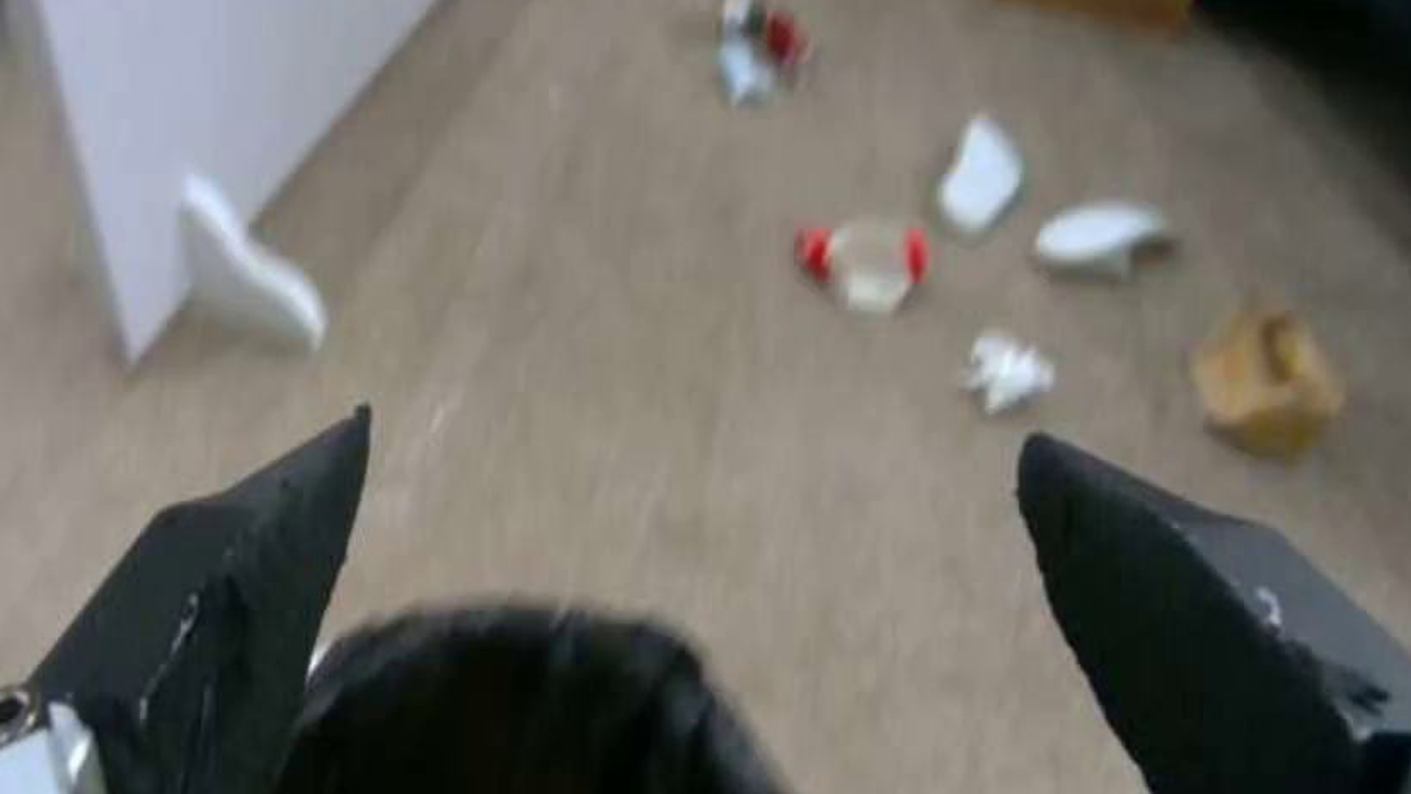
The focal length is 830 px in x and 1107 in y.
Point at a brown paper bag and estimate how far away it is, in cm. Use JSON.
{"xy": [1270, 389], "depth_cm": 93.3}
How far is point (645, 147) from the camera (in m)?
1.195
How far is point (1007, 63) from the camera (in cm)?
154.8
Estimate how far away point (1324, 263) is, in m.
1.246
